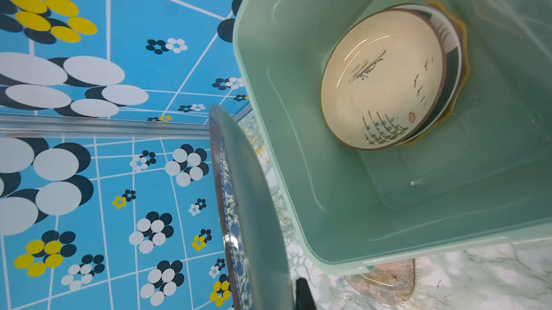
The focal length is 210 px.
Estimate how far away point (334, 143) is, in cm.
36.4
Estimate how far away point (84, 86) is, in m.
0.453
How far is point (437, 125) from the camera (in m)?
0.302
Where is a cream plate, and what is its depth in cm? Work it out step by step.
Location: (386, 67)
Opposite edges: (330, 57), (436, 101)
Apparent size = sqrt((436 - 330)^2 + (101 - 57)^2) = 115 px
True size: about 17.2 cm
Distance = focal length * true size / apparent size = 210 * 17.2 / 115 = 31.4 cm
